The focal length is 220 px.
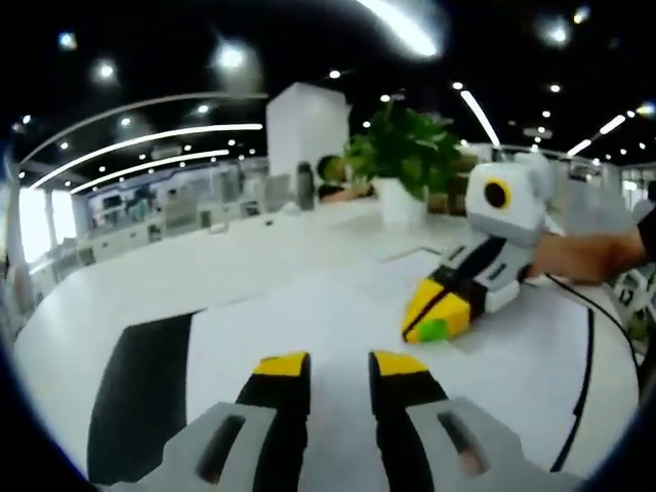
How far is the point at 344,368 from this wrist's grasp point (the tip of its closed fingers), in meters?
0.039

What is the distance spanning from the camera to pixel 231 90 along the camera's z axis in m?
2.530

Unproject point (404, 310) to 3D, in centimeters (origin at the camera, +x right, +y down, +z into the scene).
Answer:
(6.8, 6.0, 20.6)

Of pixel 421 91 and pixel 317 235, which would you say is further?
pixel 421 91

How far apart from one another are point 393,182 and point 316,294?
0.389 m

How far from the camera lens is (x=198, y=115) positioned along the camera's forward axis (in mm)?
3026

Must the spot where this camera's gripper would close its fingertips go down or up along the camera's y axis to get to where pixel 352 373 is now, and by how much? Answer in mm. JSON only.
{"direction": "down", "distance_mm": 36}

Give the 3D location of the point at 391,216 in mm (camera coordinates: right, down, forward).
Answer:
(151, -93, 585)

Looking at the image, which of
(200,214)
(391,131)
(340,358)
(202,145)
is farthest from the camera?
(202,145)

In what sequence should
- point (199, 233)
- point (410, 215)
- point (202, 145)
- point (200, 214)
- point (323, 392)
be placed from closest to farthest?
point (323, 392), point (410, 215), point (199, 233), point (200, 214), point (202, 145)

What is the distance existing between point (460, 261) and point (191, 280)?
37.7 cm

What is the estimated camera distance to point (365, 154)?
19.02 inches

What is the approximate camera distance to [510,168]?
5.32 inches

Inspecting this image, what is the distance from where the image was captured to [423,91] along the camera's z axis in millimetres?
2802

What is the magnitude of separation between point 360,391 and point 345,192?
125.1cm

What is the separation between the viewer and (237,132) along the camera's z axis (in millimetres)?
4375

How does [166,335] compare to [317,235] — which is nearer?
[166,335]

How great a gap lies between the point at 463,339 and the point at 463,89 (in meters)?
4.101

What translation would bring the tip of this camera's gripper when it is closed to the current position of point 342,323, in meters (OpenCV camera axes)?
(0.009, 0.017, 0.070)

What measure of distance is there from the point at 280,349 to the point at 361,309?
9.1 centimetres

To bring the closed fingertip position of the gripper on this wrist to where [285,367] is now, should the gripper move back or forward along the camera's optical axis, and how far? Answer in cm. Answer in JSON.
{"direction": "back", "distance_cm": 3.1}

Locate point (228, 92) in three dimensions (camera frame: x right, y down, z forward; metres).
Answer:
(-1.773, -2.585, 2.548)

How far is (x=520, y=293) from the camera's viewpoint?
19.3 cm

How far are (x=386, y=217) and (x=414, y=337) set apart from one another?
49.3 cm

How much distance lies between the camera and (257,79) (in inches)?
98.18

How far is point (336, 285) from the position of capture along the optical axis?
269 mm

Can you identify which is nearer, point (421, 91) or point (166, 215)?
point (166, 215)
